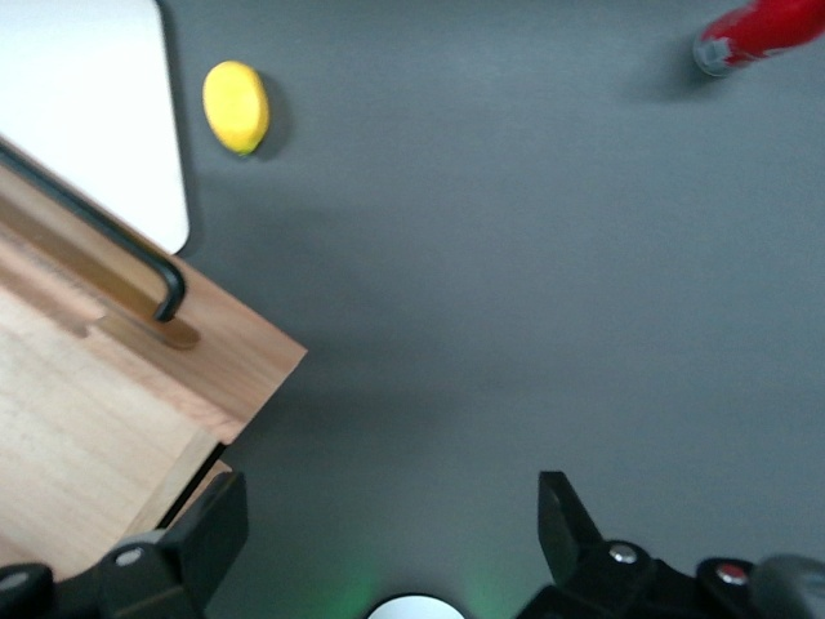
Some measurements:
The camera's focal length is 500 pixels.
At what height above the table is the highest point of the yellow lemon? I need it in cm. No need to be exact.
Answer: 4 cm.
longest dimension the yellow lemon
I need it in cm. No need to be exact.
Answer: 9 cm.
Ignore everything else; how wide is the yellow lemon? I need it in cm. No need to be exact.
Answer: 6 cm.
